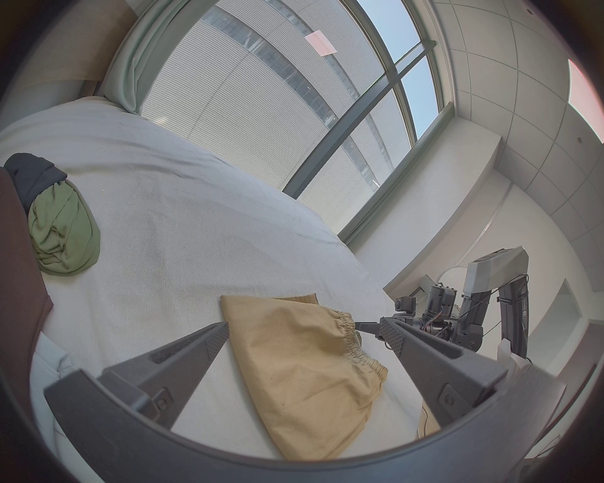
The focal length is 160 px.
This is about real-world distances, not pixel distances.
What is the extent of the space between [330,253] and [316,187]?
961 millimetres

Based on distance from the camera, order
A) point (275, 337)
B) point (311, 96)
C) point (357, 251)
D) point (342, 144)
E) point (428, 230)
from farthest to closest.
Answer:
1. point (357, 251)
2. point (428, 230)
3. point (342, 144)
4. point (311, 96)
5. point (275, 337)

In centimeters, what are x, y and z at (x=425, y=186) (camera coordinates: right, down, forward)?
(150.6, -68.0, 164.5)

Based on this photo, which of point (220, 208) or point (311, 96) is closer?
point (220, 208)

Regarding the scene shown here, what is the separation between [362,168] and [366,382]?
1.933 meters

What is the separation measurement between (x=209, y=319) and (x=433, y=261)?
274.4cm

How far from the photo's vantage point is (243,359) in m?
0.160

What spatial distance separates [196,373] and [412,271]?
2673 mm

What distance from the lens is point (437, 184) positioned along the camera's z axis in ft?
5.113

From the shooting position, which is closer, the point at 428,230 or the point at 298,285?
the point at 298,285

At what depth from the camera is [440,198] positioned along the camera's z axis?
5.025 ft

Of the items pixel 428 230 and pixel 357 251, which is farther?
pixel 357 251

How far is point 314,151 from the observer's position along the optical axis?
1.340m

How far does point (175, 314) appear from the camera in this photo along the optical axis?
157mm

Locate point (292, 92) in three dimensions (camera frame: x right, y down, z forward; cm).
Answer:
(-7.7, -109.1, 92.8)

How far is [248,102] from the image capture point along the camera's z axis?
0.857 meters

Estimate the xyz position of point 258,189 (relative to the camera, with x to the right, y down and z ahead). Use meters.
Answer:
(-0.247, -0.293, 0.872)

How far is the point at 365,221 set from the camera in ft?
6.443

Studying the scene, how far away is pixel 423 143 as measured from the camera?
5.151 feet

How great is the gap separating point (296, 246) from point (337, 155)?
1.242 m

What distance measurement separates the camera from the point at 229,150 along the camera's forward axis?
1026mm

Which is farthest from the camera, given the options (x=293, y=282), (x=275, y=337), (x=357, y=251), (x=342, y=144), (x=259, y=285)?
(x=357, y=251)

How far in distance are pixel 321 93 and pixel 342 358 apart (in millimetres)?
1592
